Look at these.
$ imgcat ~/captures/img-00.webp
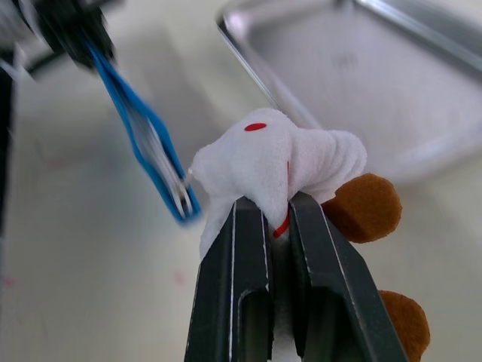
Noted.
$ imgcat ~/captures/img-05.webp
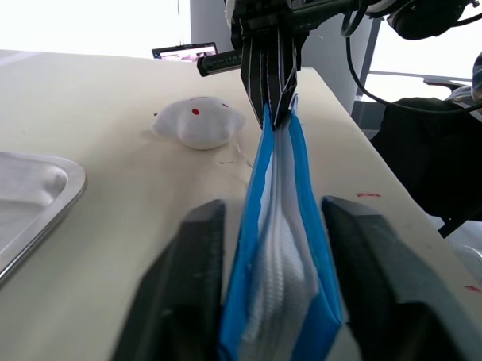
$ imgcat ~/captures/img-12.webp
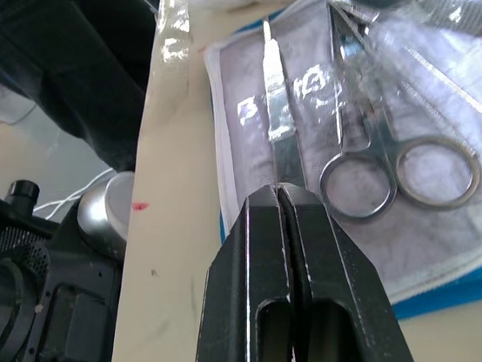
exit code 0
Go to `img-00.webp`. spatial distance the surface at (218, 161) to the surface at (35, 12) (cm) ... 23
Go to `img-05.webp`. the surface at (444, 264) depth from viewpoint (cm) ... 19
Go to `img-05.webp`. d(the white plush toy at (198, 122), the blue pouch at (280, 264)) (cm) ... 24
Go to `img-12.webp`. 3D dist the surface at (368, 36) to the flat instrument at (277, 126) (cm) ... 5
